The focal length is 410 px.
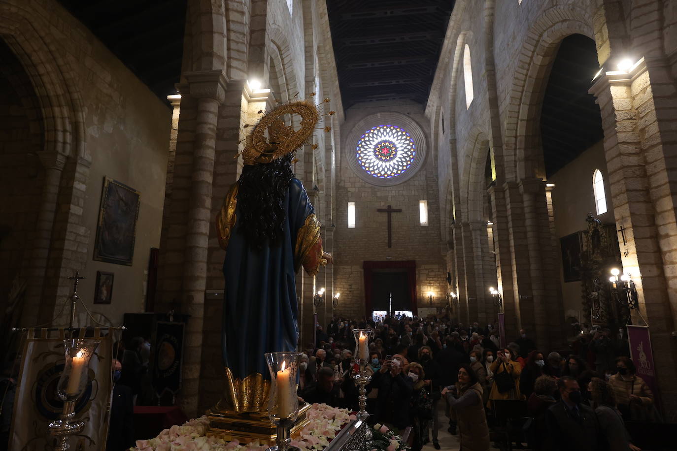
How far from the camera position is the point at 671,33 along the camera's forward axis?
17.7 feet

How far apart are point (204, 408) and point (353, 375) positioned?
3472mm

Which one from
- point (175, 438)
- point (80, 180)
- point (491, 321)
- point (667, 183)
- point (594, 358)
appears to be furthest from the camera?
point (491, 321)

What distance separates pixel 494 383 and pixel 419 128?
65.2 ft

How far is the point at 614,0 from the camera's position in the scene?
6.18 m

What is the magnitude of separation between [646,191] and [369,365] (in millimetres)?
4436

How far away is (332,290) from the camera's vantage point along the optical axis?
1878 centimetres

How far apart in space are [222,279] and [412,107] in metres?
20.5

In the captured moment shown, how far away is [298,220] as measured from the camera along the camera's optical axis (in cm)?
262

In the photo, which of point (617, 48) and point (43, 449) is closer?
point (43, 449)

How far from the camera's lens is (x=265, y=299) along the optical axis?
2.47 metres

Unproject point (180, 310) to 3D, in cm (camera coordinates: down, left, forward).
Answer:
(111, 207, 534)

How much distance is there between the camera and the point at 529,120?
10172 mm

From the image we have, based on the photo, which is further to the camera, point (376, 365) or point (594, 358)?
point (594, 358)

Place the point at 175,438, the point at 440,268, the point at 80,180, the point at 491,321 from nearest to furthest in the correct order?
the point at 175,438 < the point at 80,180 < the point at 491,321 < the point at 440,268

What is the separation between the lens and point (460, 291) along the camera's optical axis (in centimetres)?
1630

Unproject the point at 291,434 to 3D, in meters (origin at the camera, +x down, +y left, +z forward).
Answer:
(1.09, 0.25, 2.14)

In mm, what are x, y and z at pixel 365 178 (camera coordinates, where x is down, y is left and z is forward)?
(-2630, -1501, 22906)

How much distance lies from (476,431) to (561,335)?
677 centimetres

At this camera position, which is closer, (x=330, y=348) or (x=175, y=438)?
(x=175, y=438)

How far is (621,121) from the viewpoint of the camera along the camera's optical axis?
5828 mm

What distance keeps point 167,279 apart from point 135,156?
632 cm

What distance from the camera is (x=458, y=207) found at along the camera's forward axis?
53.4ft
